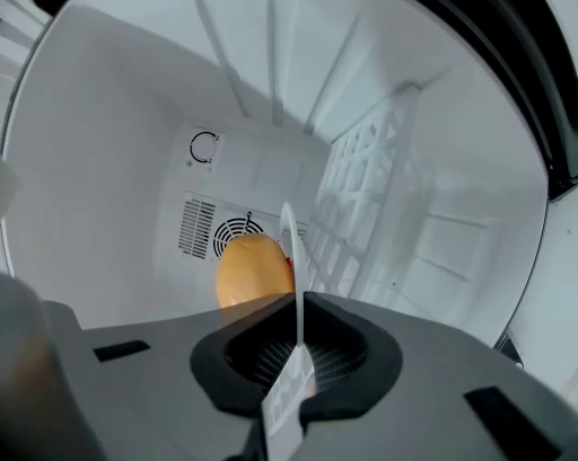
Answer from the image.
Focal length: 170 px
**Question:** What's the range from the camera to the spot at (x=175, y=170) (centimetres)?
**Answer:** The spot at (x=175, y=170) sits about 21.7 cm away.

**Question:** Is the distance from the camera to the spot at (x=175, y=253) greater than the distance to the food at (x=251, y=271)? Reply YES or NO.
**Answer:** YES

**Question:** Estimate how far the spot at (x=215, y=85) lies from the food at (x=251, y=271) in the physical scene. [centimetres]
**Answer:** I get 16.7 cm.

**Question:** Is the distance from the camera to the spot at (x=209, y=322) greater than the distance to the spot at (x=420, y=290)? Reply YES or NO.
**Answer:** NO

**Question:** So how far away from us is the spot at (x=215, y=85) in this picture (centimetres)?
**Answer:** It's 11.9 cm away.

**Question:** The spot at (x=209, y=322) to the spot at (x=175, y=170), how far (centimetres)?
**Answer:** Estimated: 23.2 cm.

**Question:** Estimate the true distance between the spot at (x=416, y=249) and the spot at (x=236, y=160). [centimetres]
**Answer:** My estimate is 28.9 cm.

